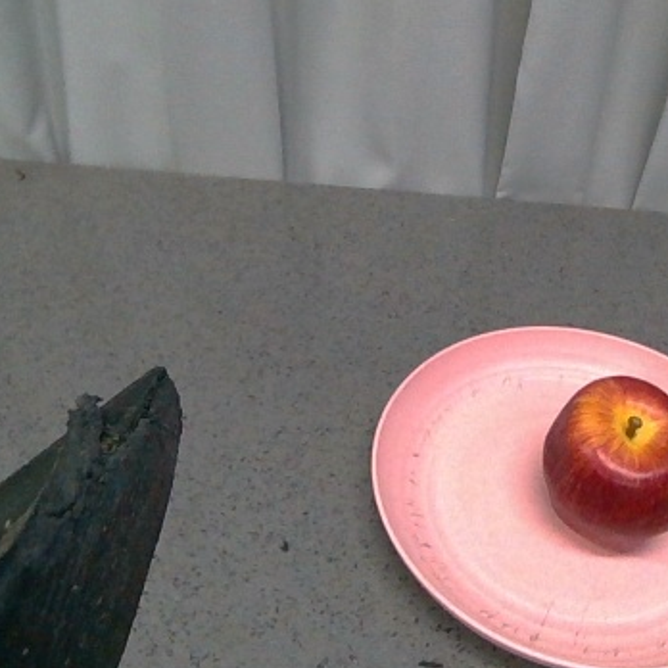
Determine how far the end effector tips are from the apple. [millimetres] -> 292
